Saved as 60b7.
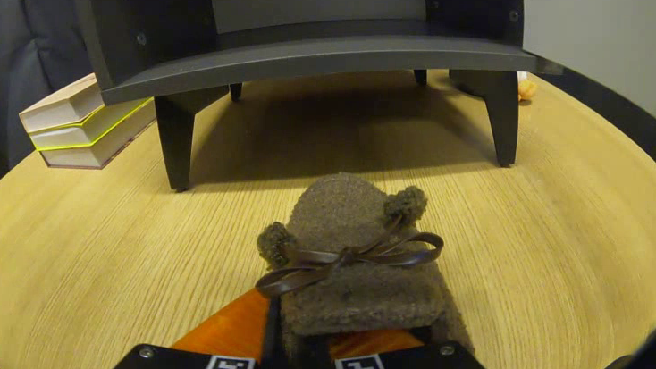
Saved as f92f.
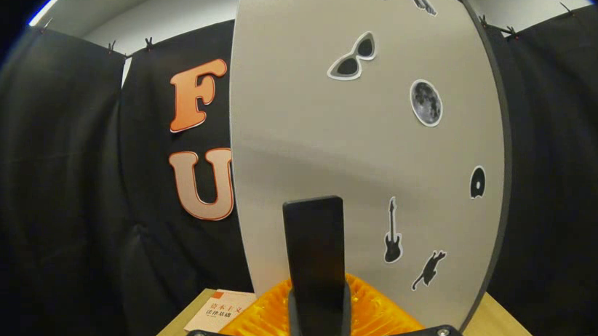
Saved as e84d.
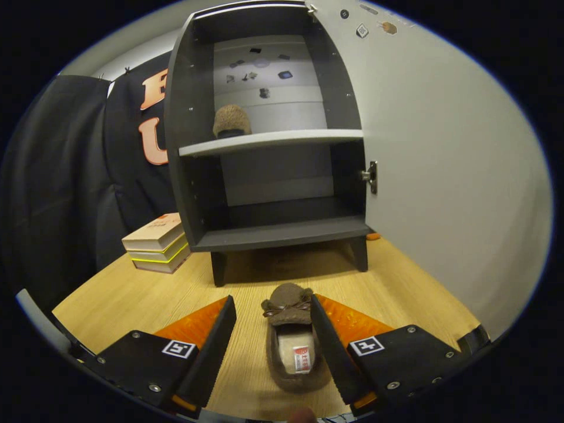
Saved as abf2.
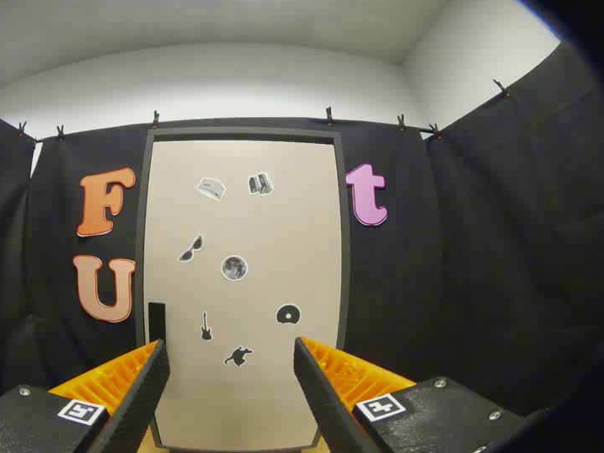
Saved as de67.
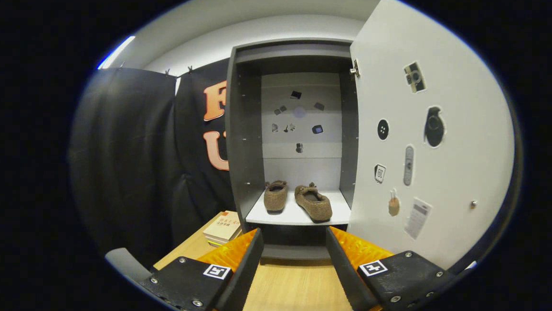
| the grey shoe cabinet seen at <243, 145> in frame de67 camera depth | 0.486 metres |
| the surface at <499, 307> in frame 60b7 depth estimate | 0.135 metres |
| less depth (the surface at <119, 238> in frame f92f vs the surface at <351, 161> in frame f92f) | the surface at <351, 161> in frame f92f |
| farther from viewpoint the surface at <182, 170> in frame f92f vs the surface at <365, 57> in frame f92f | the surface at <182, 170> in frame f92f |
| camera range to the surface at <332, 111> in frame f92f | 0.163 metres |
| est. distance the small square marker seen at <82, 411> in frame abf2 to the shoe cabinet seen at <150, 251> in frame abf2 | 0.411 metres |
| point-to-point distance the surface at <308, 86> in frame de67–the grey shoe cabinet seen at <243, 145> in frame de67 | 0.403 metres |
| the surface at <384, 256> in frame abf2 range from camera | 1.025 metres |
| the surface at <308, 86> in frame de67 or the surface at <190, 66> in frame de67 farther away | the surface at <190, 66> in frame de67 |
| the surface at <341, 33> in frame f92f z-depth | 0.160 metres |
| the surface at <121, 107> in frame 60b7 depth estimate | 0.308 metres |
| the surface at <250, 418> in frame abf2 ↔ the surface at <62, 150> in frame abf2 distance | 1.305 metres |
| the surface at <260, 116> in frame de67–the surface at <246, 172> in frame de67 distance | 0.293 metres |
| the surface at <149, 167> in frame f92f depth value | 0.746 metres |
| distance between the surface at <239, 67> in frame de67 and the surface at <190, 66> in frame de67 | 0.975 metres |
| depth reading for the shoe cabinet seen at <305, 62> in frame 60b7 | 0.152 metres |
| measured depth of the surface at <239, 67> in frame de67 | 0.416 metres |
